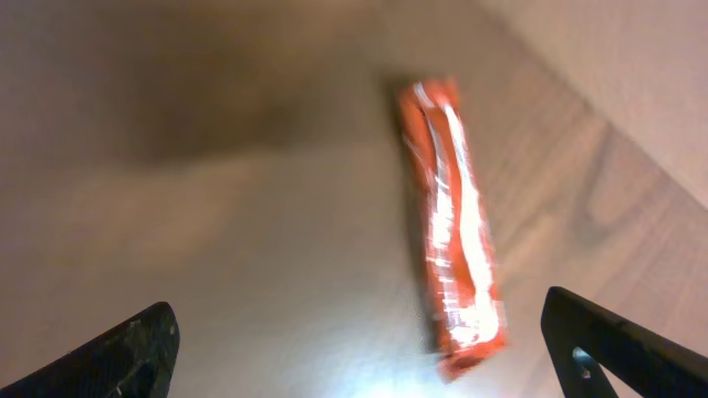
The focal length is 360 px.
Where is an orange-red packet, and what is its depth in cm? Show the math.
Location: (454, 233)
Opposite edges: (428, 80), (475, 365)
Span in pixels = sqrt((475 - 428)^2 + (365 - 80)^2) = 289 px
True span ≈ 17.6 cm
Depth = focal length * true span / span in pixels = 360 * 17.6 / 289 = 21.9 cm
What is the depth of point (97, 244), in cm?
18.2
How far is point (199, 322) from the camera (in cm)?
19.1
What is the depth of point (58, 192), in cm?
17.9
